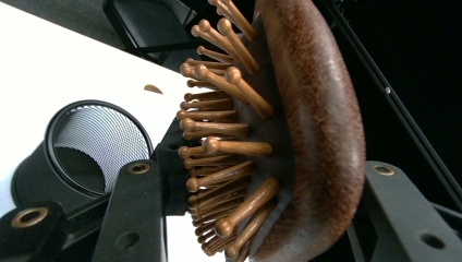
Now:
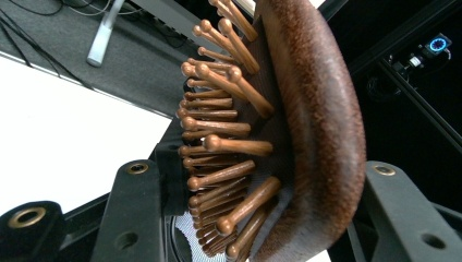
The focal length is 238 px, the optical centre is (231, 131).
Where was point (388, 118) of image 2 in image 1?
hidden
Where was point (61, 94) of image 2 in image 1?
out of view
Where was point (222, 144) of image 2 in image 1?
moved
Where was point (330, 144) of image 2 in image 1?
on the gripper
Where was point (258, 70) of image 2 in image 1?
moved
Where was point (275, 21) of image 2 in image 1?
on the gripper
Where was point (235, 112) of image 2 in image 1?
moved
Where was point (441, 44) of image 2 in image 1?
out of view
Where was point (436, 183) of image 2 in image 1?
hidden
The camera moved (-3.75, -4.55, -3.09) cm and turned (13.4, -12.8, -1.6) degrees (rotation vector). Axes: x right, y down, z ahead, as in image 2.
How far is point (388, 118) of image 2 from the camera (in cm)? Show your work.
Match in image 1: hidden, so can't triangulate
Estimated depth ≈ 116.9 cm
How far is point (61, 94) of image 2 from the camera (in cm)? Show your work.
Match in image 1: out of view, so can't triangulate
Estimated depth ≈ 34.2 cm
